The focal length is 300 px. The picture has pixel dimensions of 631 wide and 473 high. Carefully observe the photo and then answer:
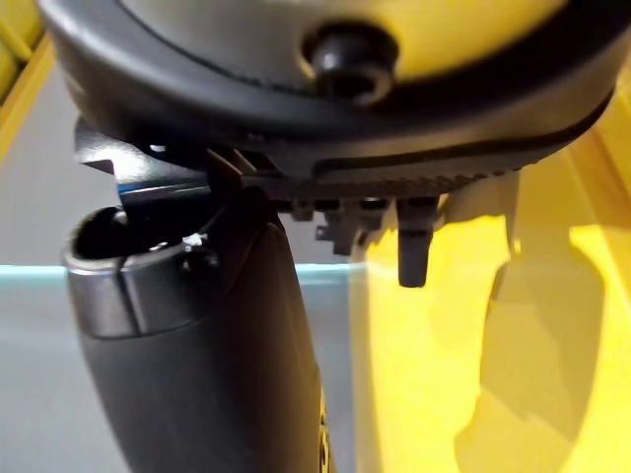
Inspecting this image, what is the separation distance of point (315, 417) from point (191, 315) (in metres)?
0.055

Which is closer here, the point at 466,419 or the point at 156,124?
the point at 156,124

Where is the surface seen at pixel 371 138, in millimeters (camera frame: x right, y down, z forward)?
(10, -21, 62)

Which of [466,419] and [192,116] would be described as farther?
[466,419]

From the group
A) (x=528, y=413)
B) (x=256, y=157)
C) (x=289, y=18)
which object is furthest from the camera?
(x=528, y=413)

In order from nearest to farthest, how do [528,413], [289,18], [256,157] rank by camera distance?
[289,18] → [256,157] → [528,413]

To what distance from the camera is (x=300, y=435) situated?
0.246 feet

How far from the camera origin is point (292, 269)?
7.7 centimetres

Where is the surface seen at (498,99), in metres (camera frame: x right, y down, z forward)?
(0.035, -0.028, 0.059)

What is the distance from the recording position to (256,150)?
0.064m

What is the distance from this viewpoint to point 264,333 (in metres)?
0.060

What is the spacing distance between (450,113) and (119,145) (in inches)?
2.85

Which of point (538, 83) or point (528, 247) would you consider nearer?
point (538, 83)

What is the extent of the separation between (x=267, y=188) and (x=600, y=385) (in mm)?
129

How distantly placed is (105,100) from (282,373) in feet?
0.225

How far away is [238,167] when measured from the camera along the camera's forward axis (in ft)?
0.239

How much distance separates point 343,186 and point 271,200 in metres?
0.021

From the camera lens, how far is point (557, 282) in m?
0.112

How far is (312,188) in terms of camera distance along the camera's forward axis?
3.45 inches

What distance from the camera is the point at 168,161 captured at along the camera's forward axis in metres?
0.067

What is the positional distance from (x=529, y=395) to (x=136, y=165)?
0.153 metres

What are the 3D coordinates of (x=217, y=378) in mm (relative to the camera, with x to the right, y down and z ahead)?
(-19, 25, 53)

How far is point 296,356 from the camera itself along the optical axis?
7.1cm
